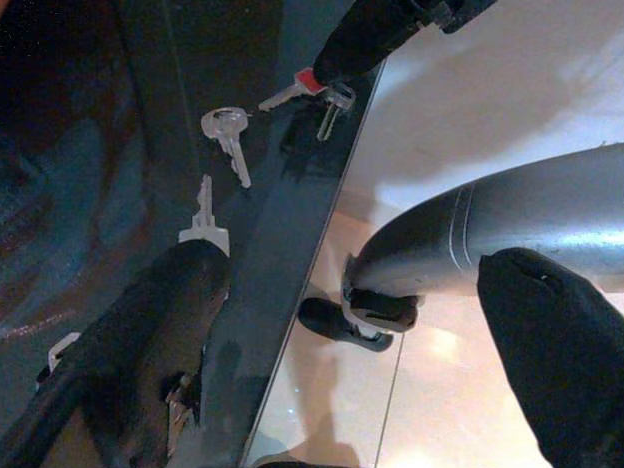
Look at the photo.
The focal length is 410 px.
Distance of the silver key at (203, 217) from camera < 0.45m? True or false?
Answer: True
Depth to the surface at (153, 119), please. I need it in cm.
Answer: Around 23.6cm
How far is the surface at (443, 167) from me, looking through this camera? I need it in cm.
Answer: Around 70.1cm
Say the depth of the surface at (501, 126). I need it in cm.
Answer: Around 57.4cm
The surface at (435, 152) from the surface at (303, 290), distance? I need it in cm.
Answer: Around 52.7cm
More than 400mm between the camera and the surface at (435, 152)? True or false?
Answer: True
